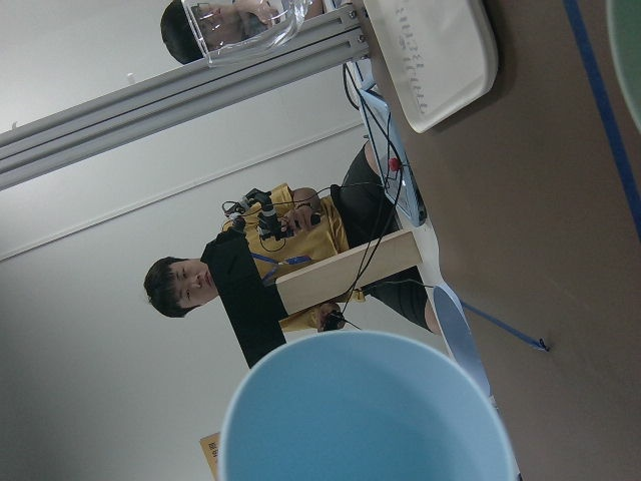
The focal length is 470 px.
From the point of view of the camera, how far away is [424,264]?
126.9 cm

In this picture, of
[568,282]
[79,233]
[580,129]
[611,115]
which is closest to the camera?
[611,115]

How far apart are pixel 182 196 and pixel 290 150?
0.636m

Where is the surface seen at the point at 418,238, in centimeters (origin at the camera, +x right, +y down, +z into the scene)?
(25.4, -1.1, 122.2)

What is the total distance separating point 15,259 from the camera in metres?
2.498

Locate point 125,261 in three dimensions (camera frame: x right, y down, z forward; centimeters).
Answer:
(-105.7, 9.7, 252.2)

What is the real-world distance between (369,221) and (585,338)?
1.190m

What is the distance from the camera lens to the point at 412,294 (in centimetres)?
148.1

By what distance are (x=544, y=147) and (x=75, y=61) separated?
274.7cm

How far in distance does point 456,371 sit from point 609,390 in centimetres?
22.7

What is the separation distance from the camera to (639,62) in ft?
0.500

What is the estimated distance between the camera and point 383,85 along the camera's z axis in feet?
2.034

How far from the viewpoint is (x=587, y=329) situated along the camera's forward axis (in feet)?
1.159

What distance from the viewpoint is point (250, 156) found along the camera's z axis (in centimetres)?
252.5

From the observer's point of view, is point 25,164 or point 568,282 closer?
point 568,282

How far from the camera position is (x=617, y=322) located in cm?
31.3

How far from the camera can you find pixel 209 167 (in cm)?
251.8

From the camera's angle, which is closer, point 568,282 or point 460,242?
point 568,282

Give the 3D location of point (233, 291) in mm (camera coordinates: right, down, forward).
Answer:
(-233, 128, 1244)

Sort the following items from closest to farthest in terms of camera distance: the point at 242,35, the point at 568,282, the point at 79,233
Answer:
1. the point at 568,282
2. the point at 242,35
3. the point at 79,233

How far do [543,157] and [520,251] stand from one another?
11.3 cm

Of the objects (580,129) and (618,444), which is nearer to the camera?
(580,129)

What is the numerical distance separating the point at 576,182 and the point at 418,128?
23.6 centimetres
